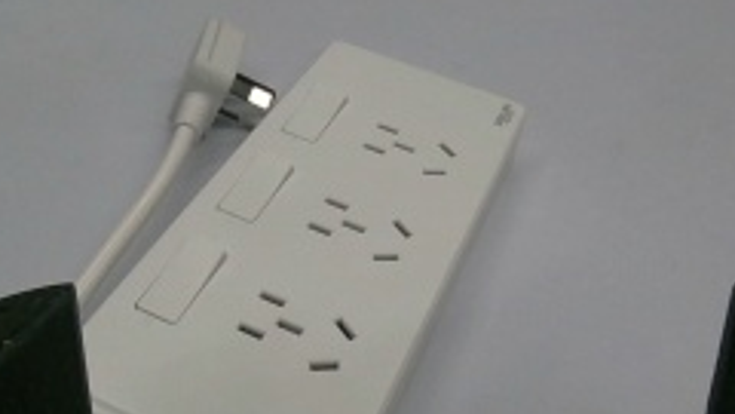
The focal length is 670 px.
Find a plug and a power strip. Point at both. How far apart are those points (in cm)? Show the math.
Plug: at (222, 93), depth ≈ 25.0 cm
Power strip: at (252, 335), depth ≈ 18.8 cm
Difference across the image ≈ 9.1 cm
Depth difference = 25.0 − 18.8 = 6.2 cm
Total distance = √(difference across the image² + depth difference²) = √(9.1² + 6.2²) = 11.0 cm
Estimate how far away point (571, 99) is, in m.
0.302
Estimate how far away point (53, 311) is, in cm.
8.2
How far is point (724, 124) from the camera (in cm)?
29.9
